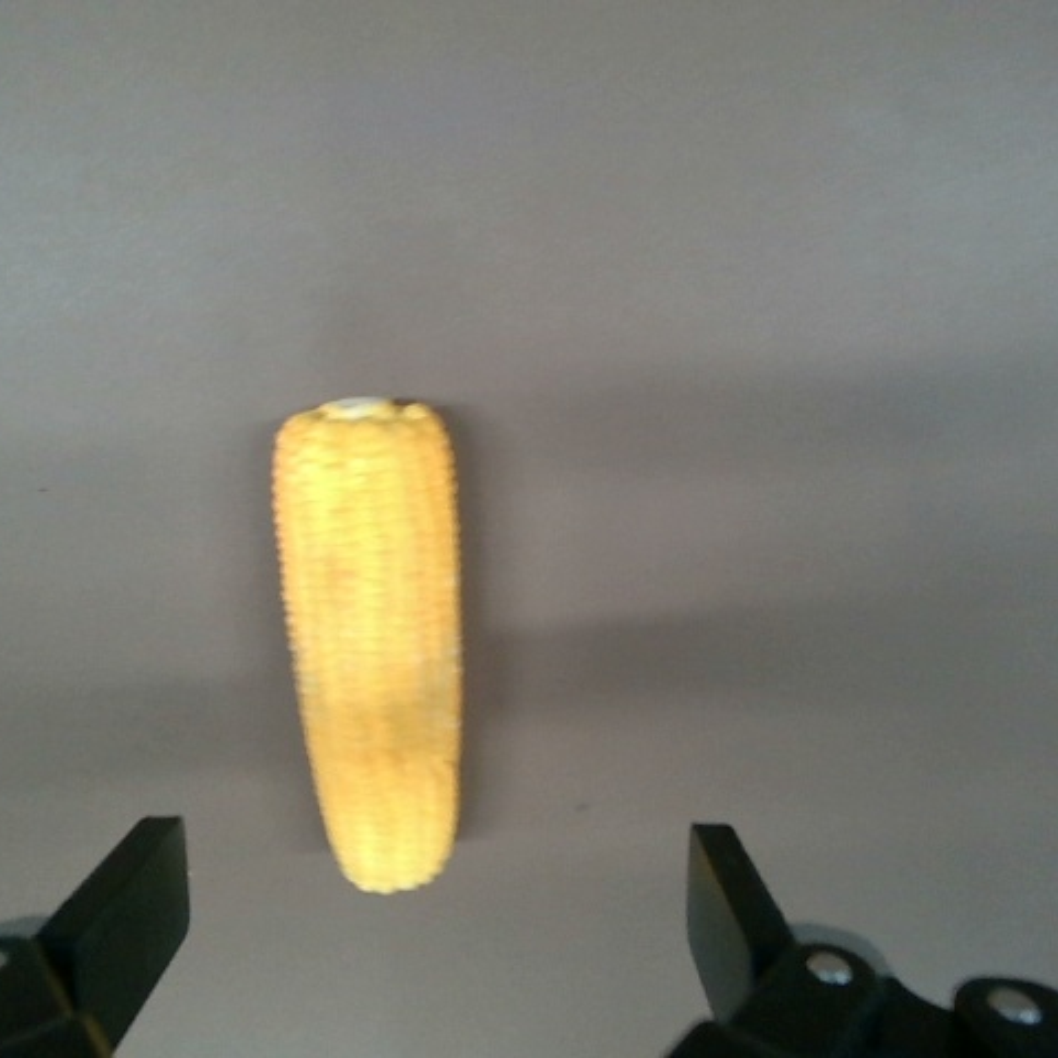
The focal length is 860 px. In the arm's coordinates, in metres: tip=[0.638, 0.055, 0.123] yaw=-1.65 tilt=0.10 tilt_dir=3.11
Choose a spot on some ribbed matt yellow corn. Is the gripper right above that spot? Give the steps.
Ribbed matt yellow corn: pixel (366, 479)
Where the gripper would land: (461, 661)
Offset right in the image ≈ -0.024 m
Offset up in the image ≈ 0.058 m
Image right, in the arm's axes = (cos(yaw), sin(yaw)) = (cos(-1.65), sin(-1.65)) = (-0.079, -0.997)
Image up, in the arm's axes = (-sin(yaw), cos(yaw)) = (0.997, -0.079)
Move = offset right × image right + offset up × image up = -0.024 × (-0.079, -0.997) + 0.058 × (0.997, -0.079) = (0.060, 0.019) m
Goal = tip + move = (0.638, 0.055) + (0.060, 0.019) = (0.698, 0.074) m
Length of the move = √(0.060² + 0.019²) = 0.063 m
Lined up (within 0.02 m)? 0.063 ≥ 0.02, so no
